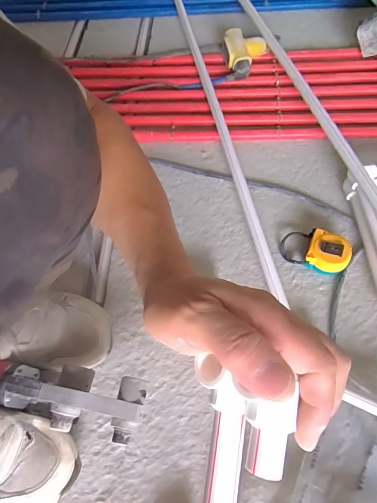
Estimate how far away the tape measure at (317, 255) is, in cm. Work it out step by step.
Edges: (282, 238), (351, 260)
Actual size ~ 11.5 cm
Size in pixels = sqrt((351 - 282)**2 + (260 - 238)**2) = 72 px
Focal length ~ 340 px
Depth = focal length * actual size / size in pixels = 340 * 11.5 / 72 = 54.3 cm
